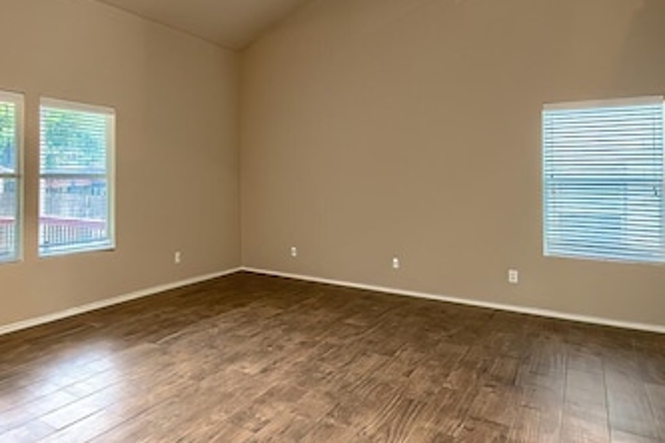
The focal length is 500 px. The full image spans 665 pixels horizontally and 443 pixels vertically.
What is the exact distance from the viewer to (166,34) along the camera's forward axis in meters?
5.17

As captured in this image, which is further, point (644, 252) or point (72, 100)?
point (644, 252)

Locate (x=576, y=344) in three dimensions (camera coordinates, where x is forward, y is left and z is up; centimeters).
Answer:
(455, -177, -90)

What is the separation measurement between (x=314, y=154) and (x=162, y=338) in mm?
3032

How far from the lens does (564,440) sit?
2.98 meters

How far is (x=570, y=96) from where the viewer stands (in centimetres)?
504

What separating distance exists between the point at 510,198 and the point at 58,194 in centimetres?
428

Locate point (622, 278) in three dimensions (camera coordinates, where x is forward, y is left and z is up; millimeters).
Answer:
(5093, -2359, -428)

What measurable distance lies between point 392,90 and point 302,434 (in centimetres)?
394

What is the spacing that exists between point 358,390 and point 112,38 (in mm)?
3818

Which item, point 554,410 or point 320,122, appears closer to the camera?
point 554,410

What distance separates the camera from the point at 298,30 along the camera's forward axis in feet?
19.8

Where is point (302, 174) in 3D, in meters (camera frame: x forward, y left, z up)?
(6.25, 0.43, 0.60)

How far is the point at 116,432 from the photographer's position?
251 centimetres

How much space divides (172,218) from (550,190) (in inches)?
149

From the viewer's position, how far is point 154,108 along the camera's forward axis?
5104 mm

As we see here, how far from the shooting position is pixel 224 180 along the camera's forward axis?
6.33m

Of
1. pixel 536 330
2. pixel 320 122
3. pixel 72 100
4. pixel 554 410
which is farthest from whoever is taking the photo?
pixel 320 122

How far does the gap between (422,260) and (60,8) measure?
4.40 meters

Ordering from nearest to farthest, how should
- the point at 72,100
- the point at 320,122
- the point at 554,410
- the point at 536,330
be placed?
the point at 554,410
the point at 72,100
the point at 536,330
the point at 320,122

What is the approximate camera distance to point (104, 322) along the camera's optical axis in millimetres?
4202

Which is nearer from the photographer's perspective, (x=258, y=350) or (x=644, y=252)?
(x=258, y=350)

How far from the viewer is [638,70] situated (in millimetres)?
4839
